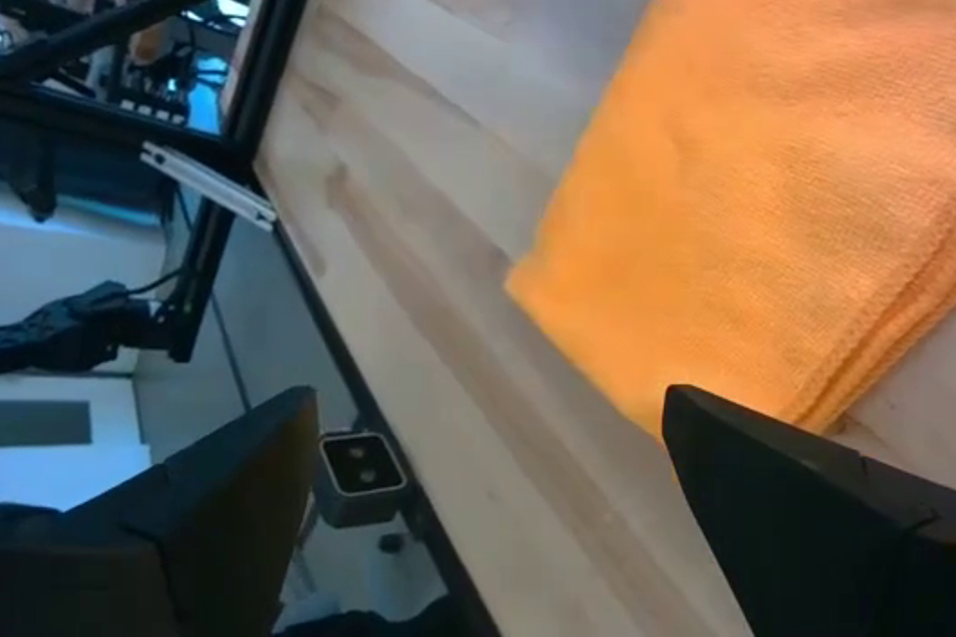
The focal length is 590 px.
<question>side-to-side offset of the orange towel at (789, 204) from fingertips
[meters]</question>
<answer>0.10 to the right</answer>
<question>Along the approach axis only, how far from the fingertips to the orange towel (meters)? Just the number.</question>
<answer>0.09</answer>
<question>Give the up/down error between the gripper's forward axis and the orange towel, measured in the wrist camera view. [meters]</question>
<answer>0.02 up</answer>
